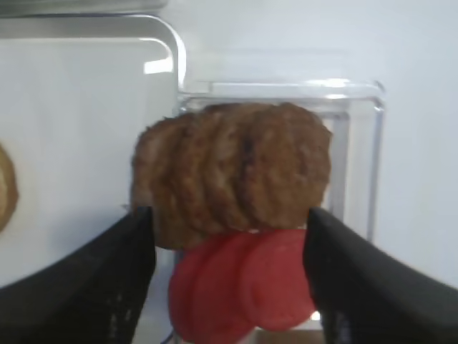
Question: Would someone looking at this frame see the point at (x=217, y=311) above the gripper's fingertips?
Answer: No.

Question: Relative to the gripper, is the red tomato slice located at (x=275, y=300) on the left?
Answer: no

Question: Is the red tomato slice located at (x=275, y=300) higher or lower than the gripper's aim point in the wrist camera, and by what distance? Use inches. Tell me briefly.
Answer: 4.5 inches down relative to the gripper axis.

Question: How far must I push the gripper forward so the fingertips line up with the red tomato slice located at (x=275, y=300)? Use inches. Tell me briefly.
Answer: Approx. 3.6 inches.

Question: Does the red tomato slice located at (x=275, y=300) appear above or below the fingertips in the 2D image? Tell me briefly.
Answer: The red tomato slice located at (x=275, y=300) appears below the fingertips in the 2D image.

